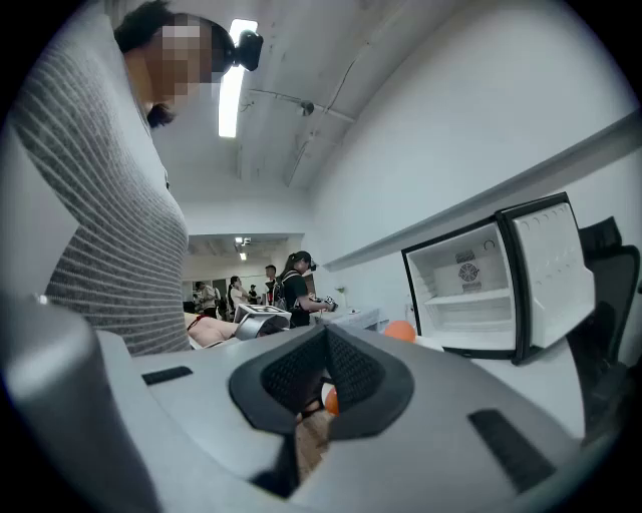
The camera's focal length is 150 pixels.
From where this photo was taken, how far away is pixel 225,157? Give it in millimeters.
2241
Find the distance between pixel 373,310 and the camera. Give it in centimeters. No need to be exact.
170
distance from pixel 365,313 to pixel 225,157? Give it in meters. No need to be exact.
3.42
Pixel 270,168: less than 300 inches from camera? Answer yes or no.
Yes
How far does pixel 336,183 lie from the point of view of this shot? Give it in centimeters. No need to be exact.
225
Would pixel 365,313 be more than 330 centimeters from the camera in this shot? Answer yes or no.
No
